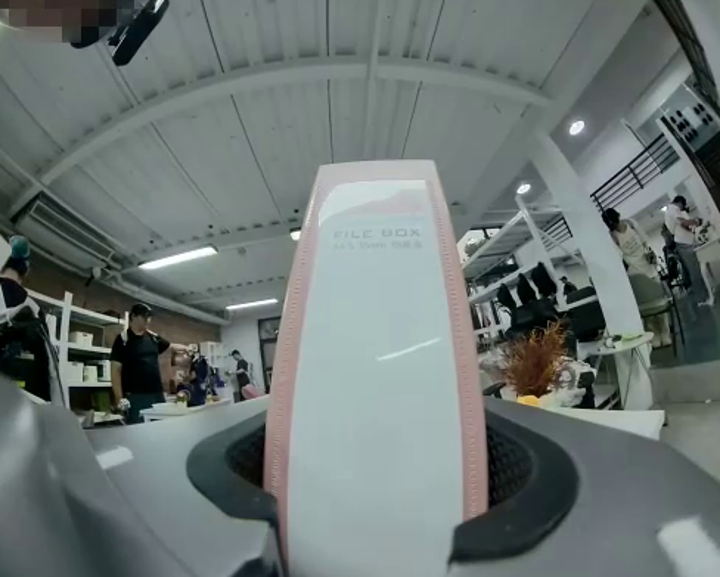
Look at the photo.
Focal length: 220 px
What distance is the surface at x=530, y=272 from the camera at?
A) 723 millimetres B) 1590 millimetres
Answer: B
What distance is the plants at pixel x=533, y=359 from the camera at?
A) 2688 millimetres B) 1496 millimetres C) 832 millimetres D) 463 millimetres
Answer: D
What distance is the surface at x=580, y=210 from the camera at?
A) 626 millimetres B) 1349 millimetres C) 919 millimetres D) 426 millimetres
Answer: B
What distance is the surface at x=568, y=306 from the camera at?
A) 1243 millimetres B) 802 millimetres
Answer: A
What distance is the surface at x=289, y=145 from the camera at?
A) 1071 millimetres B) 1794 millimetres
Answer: B
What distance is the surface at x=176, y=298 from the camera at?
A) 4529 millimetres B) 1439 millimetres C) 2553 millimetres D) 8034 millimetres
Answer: A
